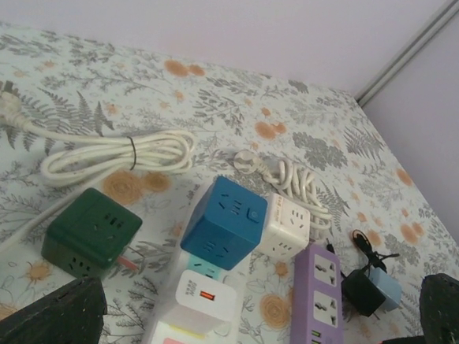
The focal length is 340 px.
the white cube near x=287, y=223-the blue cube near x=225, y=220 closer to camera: the blue cube
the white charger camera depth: 26.4 centimetres
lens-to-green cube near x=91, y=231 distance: 27.4 centimetres
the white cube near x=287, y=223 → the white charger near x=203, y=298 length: 15.6 centimetres
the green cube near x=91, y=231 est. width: 5.8 centimetres
